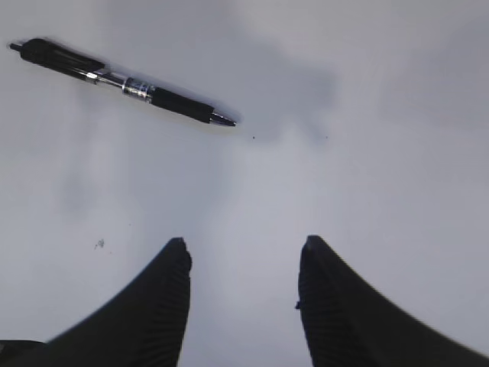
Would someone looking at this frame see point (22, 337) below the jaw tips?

yes

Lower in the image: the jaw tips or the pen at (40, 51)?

the jaw tips

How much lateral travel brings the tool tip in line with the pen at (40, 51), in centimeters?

left: 12.1

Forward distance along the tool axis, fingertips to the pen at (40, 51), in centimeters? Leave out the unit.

14.6

